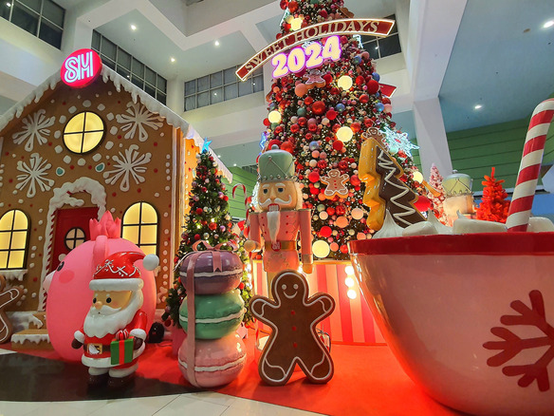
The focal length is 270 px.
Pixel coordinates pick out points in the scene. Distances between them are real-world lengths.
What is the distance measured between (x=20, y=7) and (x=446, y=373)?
1147 centimetres

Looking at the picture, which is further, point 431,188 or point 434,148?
point 434,148

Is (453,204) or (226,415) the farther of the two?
(453,204)

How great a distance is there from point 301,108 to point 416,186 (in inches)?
72.1

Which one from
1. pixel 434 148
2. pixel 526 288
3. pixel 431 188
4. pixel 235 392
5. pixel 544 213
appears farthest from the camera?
pixel 544 213

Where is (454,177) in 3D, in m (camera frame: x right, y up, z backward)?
(2.63, 0.46, -4.44)

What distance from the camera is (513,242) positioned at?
4.65ft

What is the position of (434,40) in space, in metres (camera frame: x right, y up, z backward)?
(3.05, 3.29, -5.76)

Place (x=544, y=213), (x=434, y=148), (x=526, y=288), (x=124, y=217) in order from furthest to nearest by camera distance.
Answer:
(x=544, y=213), (x=434, y=148), (x=124, y=217), (x=526, y=288)

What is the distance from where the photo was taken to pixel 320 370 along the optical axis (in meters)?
2.14

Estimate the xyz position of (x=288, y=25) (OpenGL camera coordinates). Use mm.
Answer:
(170, 3109, -4715)

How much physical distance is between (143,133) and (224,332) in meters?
3.39

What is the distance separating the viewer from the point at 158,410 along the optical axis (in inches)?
67.6

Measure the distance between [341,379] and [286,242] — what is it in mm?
1199

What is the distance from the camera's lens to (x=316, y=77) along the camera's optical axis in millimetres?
3940

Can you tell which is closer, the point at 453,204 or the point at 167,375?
the point at 167,375

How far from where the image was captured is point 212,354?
2042mm

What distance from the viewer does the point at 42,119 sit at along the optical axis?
4262mm

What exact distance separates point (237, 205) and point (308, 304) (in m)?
11.7

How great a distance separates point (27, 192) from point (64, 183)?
2.13 ft

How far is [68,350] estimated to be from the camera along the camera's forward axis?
2.40 m

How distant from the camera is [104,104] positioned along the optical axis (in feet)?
14.0

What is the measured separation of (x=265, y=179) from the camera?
2.79 m
